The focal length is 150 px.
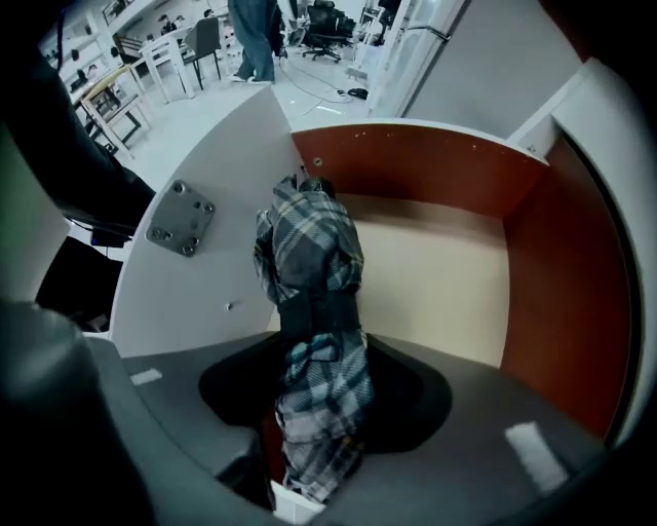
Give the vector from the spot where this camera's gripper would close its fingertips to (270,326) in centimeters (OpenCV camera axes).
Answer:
(-6.7, 3.9, 8.6)

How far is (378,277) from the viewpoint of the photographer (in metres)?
0.165

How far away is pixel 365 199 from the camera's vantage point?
0.204 meters

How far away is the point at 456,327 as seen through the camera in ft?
0.402

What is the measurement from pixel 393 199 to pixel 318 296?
17.2cm

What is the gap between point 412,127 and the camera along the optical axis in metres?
0.104

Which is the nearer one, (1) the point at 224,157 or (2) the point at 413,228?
(1) the point at 224,157

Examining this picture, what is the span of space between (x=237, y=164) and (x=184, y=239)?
0.076m

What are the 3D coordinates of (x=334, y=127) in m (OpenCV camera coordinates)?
(0.008, -0.131, 0.130)

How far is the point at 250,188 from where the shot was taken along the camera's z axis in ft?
0.433

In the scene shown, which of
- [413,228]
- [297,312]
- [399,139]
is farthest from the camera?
[413,228]

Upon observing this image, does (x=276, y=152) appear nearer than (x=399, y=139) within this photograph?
No

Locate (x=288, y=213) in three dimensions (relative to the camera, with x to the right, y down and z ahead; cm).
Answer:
(-2.4, -2.9, 9.6)

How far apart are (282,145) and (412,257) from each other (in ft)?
0.625

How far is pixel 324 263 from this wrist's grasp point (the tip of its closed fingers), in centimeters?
5.4

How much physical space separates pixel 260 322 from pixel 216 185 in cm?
16.0

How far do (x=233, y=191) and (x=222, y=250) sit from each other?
0.052 metres

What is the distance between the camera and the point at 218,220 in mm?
113

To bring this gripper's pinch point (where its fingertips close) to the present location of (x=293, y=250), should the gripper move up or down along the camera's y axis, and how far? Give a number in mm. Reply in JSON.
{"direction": "up", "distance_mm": 58}

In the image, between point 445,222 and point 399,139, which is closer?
point 399,139

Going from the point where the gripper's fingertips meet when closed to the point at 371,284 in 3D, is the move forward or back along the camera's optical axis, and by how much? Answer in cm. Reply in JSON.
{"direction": "forward", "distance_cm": 5.9}

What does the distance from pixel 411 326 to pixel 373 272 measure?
6.9 centimetres

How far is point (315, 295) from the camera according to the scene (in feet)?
0.290

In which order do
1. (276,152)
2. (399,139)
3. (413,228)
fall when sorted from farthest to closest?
1. (413,228)
2. (276,152)
3. (399,139)

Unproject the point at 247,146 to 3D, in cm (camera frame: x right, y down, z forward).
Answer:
(-7.0, -10.0, 11.4)

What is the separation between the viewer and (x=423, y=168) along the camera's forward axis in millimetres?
136

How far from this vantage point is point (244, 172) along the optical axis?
0.121 m
